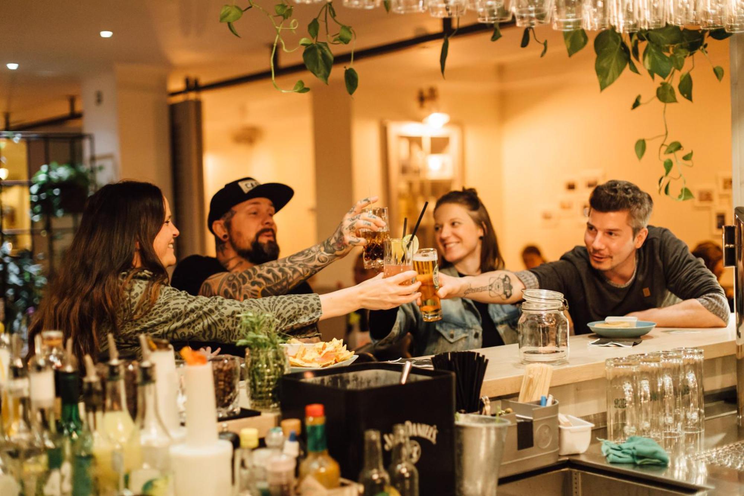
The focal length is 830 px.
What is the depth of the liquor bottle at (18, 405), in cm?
156.3
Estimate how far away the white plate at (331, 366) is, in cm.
229.1
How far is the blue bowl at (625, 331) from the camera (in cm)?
301.0
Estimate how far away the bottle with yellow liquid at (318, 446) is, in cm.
150.5
